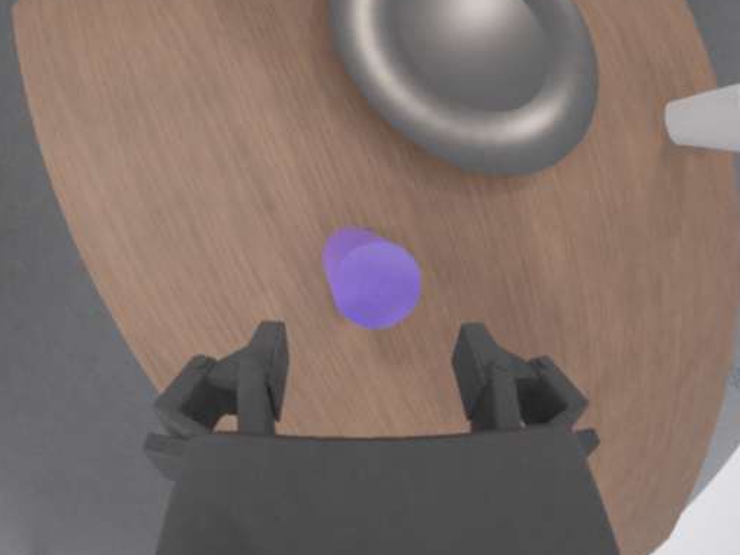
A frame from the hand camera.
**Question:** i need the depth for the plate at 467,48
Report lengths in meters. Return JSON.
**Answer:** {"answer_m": 0.203}

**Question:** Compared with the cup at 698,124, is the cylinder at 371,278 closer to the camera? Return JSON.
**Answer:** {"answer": true}

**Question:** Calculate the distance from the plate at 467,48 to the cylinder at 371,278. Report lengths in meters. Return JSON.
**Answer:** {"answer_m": 0.181}

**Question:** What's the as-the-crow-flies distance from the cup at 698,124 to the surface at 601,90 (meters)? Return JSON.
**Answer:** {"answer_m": 0.116}

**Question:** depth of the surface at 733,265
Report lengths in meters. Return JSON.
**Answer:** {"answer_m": 0.331}

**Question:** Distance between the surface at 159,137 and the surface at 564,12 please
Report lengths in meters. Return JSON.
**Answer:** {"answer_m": 0.320}

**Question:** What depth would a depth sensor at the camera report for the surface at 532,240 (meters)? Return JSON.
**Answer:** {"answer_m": 0.247}

